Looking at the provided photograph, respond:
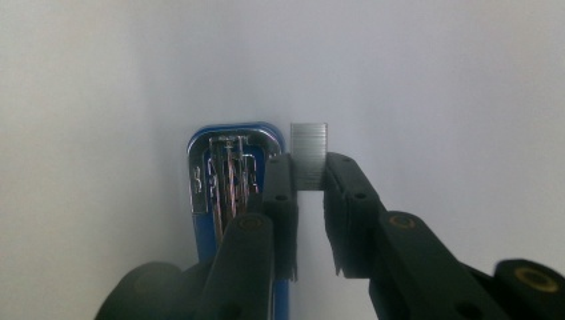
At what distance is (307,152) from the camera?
0.100 metres

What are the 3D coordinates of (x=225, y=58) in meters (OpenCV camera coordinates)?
(-0.034, -0.062, 0.175)

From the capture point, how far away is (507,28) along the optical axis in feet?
0.583

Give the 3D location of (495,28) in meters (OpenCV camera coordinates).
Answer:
(0.132, -0.081, 0.178)

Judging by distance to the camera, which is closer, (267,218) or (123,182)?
(267,218)

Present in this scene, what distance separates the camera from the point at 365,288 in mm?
185

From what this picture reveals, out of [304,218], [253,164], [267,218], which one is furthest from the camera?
[304,218]

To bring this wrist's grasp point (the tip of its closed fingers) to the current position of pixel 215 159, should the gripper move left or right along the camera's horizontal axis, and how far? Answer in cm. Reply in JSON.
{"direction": "left", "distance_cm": 4.6}

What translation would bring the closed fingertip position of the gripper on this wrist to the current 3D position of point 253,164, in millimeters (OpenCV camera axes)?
(-24, -4, 48)

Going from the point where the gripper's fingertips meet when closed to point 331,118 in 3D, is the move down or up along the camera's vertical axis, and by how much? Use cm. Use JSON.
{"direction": "up", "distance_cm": 3.2}

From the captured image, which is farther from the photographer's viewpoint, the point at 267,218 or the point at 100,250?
the point at 100,250

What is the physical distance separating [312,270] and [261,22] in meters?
0.157

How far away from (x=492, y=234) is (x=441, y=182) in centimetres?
4.8

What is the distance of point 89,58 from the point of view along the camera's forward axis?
0.569 ft

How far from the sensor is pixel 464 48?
17.8cm

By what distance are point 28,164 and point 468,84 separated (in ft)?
0.904

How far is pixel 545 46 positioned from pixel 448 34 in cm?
6.1

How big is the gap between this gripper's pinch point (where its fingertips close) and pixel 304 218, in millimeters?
76

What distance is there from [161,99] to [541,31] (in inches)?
9.34

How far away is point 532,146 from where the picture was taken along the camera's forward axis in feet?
0.597

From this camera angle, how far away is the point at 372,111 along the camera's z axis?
17.9 centimetres

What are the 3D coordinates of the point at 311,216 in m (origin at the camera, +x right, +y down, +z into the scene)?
(0.018, 0.036, 0.182)

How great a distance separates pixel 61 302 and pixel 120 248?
0.051 m

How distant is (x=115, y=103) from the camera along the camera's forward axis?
175 mm

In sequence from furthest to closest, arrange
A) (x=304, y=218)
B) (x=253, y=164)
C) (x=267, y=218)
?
1. (x=304, y=218)
2. (x=253, y=164)
3. (x=267, y=218)

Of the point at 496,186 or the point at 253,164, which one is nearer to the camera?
the point at 253,164

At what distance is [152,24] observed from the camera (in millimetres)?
173
